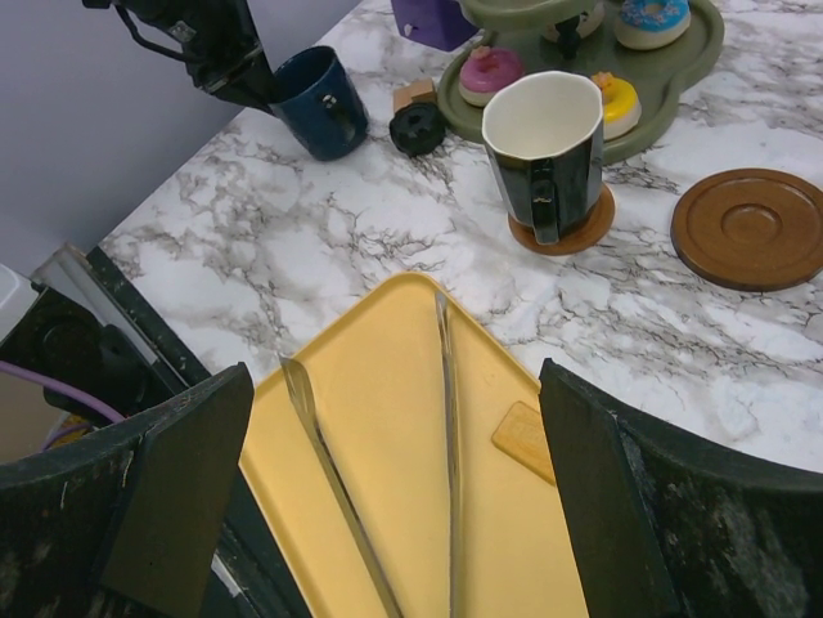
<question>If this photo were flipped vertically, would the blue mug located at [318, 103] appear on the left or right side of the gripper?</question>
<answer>left</answer>
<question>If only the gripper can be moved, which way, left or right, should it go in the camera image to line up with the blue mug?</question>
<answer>left</answer>
